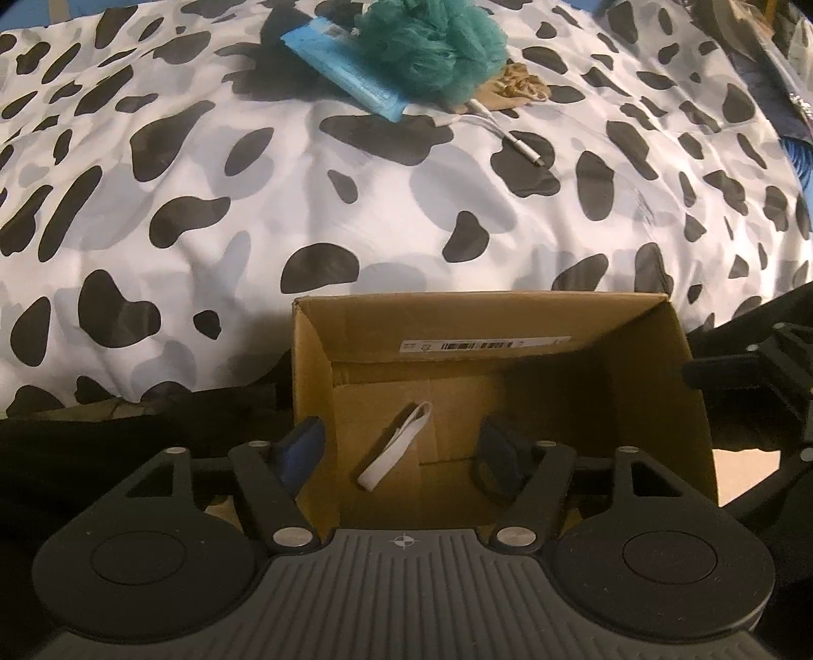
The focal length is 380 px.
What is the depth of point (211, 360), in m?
0.253
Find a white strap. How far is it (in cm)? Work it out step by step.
Location: (397, 447)
Endpoints: (363, 488), (430, 402)
Size in the image = √((430 - 363)² + (488 - 402)²) = 109 px
Physical size ≈ 9.8 cm
Distance from the camera = focal length · physical size / size in the image = 380 · 9.8 / 109 = 34.2 cm
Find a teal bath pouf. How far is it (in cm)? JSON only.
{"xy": [432, 45], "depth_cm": 22.9}
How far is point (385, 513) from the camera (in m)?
0.301
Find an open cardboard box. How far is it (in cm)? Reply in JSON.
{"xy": [477, 304], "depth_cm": 20.7}
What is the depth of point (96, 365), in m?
0.223
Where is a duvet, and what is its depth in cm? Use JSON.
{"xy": [202, 213], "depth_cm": 21.9}
